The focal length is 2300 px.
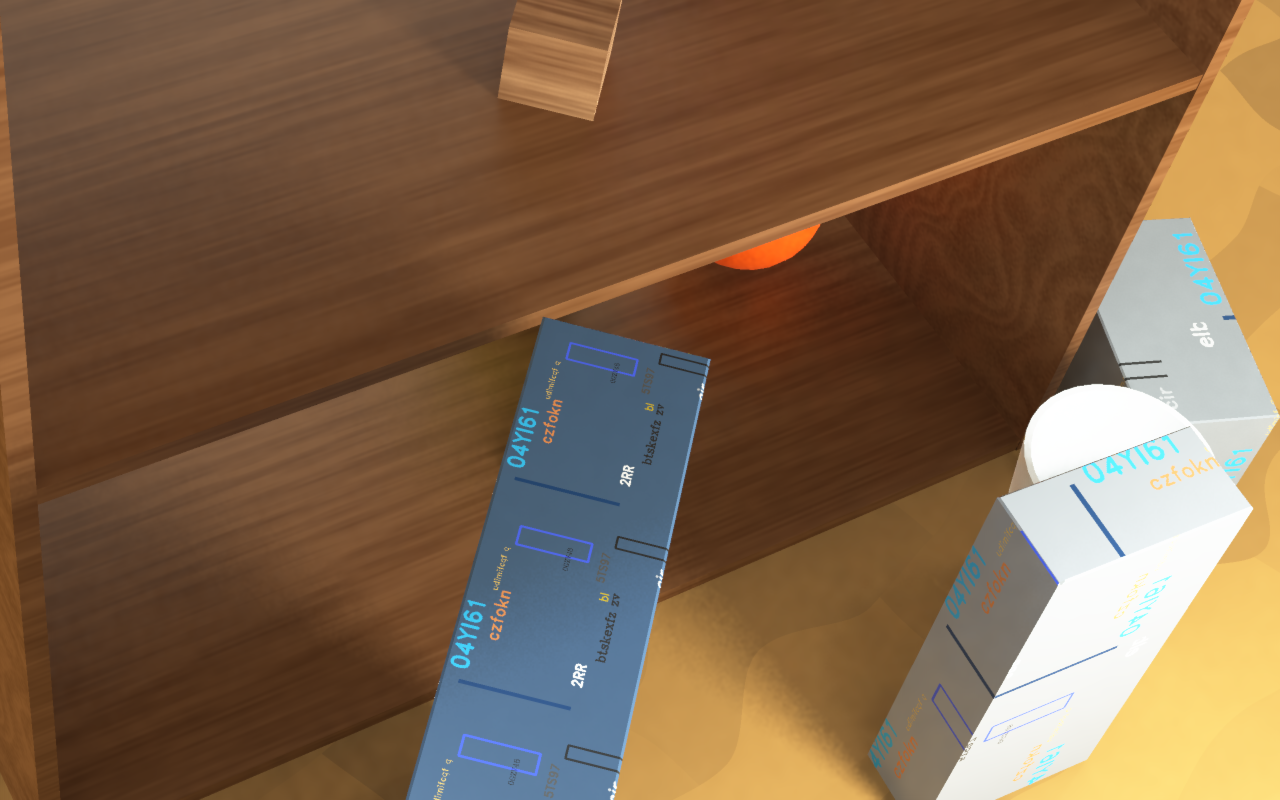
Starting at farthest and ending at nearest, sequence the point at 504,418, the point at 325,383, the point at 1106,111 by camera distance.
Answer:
the point at 504,418 > the point at 1106,111 > the point at 325,383

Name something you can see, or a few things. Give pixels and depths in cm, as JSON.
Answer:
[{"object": "box", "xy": [1057, 620], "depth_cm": 82.8}]

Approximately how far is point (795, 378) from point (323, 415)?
221 millimetres

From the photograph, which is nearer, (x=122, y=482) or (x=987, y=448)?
(x=122, y=482)

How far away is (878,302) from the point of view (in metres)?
1.114

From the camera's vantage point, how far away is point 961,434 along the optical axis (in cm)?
107.3

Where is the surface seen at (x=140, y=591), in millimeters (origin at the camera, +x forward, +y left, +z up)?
(952, 206, -79)

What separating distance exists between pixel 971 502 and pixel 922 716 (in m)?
0.169

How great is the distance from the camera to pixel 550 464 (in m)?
0.681

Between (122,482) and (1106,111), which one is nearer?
(1106,111)

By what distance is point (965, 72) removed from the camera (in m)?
0.866

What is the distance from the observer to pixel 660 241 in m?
0.790

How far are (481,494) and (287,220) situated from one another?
0.265 m

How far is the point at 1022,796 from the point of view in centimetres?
97.1

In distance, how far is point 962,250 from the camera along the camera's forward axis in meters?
1.067

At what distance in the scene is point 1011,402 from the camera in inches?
42.25

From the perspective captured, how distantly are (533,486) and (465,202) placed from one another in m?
0.147

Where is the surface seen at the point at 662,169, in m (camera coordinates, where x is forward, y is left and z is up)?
(0.811, -0.008, 0.081)
